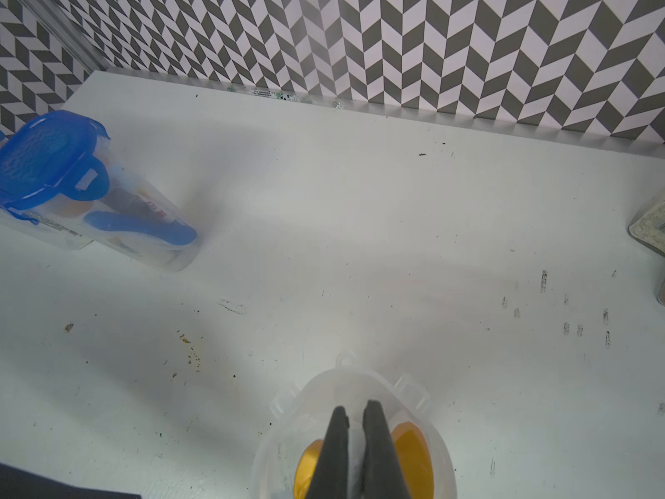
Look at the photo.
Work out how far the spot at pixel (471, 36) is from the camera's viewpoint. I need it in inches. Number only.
11.3

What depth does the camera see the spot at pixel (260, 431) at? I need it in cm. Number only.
24.3

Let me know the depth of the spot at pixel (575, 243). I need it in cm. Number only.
26.5

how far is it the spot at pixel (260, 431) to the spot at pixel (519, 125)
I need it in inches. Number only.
16.4

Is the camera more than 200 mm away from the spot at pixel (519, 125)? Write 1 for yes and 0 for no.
1

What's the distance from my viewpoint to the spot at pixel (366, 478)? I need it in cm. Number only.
5.9

